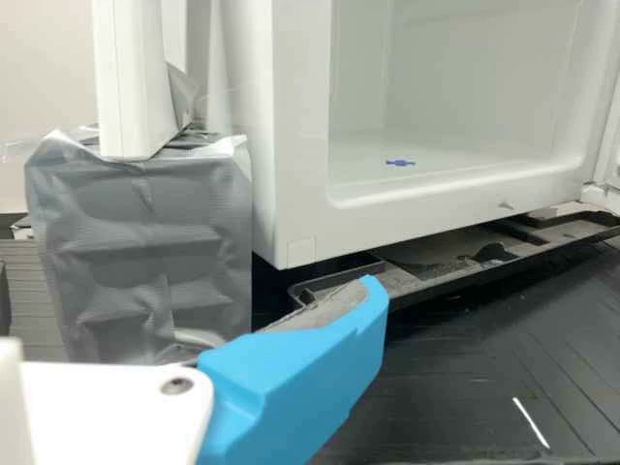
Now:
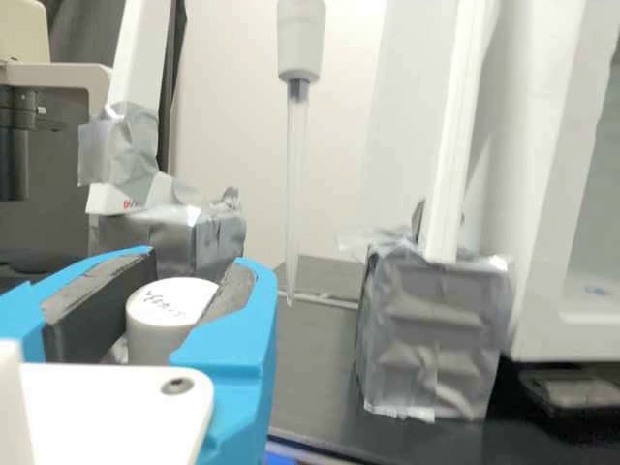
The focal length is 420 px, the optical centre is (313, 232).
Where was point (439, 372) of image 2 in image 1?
[175, 313]
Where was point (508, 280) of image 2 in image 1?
[237, 167]
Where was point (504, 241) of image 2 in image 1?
[247, 116]
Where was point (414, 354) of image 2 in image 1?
[131, 299]
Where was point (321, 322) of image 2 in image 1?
hidden
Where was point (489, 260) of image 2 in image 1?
[213, 143]
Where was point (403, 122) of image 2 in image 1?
out of view
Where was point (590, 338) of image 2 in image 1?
[372, 222]
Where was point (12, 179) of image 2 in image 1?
out of view
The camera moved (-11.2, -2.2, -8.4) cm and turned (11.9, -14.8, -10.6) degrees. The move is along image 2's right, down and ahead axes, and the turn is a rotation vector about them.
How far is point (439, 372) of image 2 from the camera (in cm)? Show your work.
Match in image 1: (175, 313)
Lens distortion: small
Corrected for the turn = (175, 313) rotated by (-11.9, 14.8, 10.6) degrees = (263, 384)
Shift in x = 263 - 439 = -176 px
Pixels from centre = 263 - 313 = -50 px
Depth = (focal length · move right - pixels from centre · move ahead) / shift = (420 · (-11.2) - (-50) · (-8.4)) / (-176) = (-4704 - 420) / (-176) = -5124 / (-176) = 29.1 cm
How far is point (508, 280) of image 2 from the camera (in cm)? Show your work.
Match in image 1: (237, 167)
Lens distortion: small
Corrected for the turn = (237, 167) rotated by (-11.9, 14.8, 10.6) degrees = (351, 252)
Shift in x = 351 - 508 = -157 px
Pixels from centre = 351 - 313 = 38 px
Depth = (focal length · move right - pixels from centre · move ahead) / shift = (420 · (-11.2) - 38 · (-8.4)) / (-157) = (-4704 - (-319.2)) / (-157) = -4384.8 / (-157) = 27.9 cm
